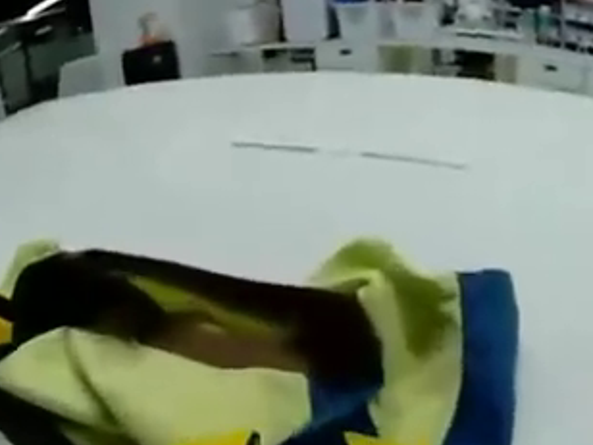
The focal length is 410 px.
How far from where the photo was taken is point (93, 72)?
5.252 ft

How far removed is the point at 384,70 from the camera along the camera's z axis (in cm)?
224.8

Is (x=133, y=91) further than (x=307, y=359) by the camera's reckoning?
Yes

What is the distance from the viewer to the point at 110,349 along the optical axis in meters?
0.154

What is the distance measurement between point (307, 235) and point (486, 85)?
73.8 centimetres

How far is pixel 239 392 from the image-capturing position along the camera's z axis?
132mm

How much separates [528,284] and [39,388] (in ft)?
0.887

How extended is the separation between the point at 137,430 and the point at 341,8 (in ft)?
8.198

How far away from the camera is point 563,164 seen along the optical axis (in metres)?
0.388

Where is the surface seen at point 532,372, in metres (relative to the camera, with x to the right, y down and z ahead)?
(0.114, 0.070, 0.163)

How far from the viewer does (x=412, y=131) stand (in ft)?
1.669

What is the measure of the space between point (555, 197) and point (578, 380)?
0.713 ft

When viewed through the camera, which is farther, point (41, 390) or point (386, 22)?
point (386, 22)

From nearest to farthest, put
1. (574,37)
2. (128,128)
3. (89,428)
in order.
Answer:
(89,428)
(128,128)
(574,37)

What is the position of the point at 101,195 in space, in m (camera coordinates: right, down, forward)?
(-0.214, -0.032, 0.413)

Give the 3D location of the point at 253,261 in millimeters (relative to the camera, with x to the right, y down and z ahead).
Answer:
(-29, 26, 271)

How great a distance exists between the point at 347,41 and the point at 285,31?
41.4cm

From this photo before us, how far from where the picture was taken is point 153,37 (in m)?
2.524

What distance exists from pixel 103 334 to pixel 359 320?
0.112 metres

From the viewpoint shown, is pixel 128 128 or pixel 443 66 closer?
pixel 128 128

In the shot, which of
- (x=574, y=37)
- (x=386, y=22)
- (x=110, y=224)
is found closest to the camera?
(x=110, y=224)

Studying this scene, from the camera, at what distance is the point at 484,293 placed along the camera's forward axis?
151 millimetres

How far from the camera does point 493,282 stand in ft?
0.516
